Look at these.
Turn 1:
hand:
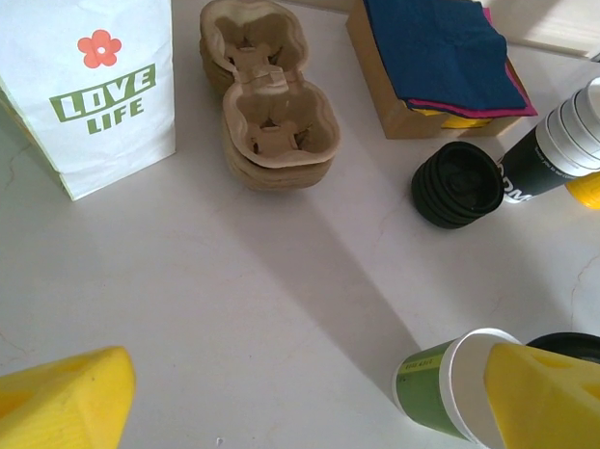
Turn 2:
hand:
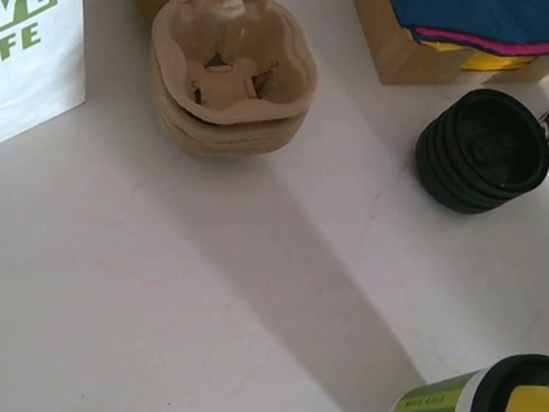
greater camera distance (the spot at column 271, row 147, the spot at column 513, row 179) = The spot at column 513, row 179
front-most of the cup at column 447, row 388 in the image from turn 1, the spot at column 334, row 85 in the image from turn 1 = The cup at column 447, row 388 in the image from turn 1
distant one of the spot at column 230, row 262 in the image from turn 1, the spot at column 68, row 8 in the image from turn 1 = The spot at column 230, row 262 in the image from turn 1
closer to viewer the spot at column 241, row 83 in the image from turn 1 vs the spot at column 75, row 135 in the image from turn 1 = The spot at column 75, row 135 in the image from turn 1
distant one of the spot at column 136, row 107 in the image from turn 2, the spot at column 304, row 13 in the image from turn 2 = The spot at column 304, row 13 in the image from turn 2
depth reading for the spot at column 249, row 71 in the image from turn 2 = 15.2 inches
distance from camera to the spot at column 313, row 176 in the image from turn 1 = 14.3 inches
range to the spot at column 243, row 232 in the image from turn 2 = 15.1 inches
